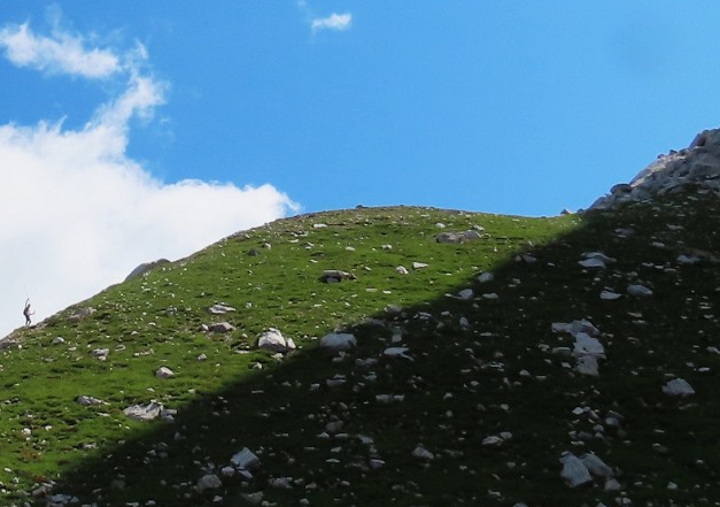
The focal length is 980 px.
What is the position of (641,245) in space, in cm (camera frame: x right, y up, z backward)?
(1324, 39, -4782)

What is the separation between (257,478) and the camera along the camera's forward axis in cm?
2684

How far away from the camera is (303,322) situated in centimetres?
3976

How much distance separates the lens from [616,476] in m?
27.4

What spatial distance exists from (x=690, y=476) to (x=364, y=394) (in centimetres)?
1010

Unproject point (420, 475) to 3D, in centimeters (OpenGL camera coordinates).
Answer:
(161, -606, -2708)

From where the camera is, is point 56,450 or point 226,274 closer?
point 56,450

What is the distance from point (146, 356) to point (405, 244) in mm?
19286

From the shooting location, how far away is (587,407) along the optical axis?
104ft

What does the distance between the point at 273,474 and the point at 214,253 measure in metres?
29.5

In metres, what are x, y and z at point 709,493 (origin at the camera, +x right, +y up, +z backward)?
(9.13, -6.33, -26.76)

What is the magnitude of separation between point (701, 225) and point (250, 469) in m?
31.8

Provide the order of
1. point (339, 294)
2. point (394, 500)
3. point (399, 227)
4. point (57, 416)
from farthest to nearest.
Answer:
point (399, 227), point (339, 294), point (57, 416), point (394, 500)

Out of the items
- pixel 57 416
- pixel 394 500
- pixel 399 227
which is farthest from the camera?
pixel 399 227

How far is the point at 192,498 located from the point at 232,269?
25246 mm

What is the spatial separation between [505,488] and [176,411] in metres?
10.9

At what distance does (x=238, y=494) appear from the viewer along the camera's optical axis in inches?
1017

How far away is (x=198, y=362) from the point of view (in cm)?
3582

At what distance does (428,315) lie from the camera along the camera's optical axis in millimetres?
39077

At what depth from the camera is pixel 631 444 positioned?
29725mm

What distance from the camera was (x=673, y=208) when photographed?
54010mm

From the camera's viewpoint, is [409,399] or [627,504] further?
[409,399]
